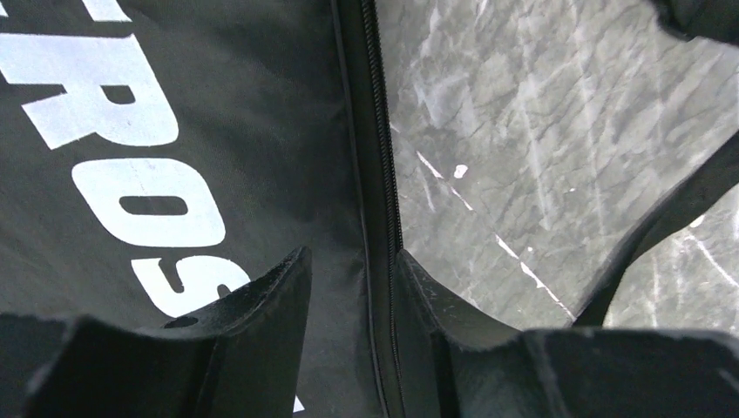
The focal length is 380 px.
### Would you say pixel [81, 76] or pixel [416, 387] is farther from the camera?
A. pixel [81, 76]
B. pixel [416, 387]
A

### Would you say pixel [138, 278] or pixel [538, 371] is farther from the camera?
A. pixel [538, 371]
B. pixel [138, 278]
B

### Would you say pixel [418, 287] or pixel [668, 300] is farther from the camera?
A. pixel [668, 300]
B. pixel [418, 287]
A

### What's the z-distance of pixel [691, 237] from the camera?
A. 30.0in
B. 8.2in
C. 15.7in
B

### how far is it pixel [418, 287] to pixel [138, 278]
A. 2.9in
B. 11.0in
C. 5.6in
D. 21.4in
C

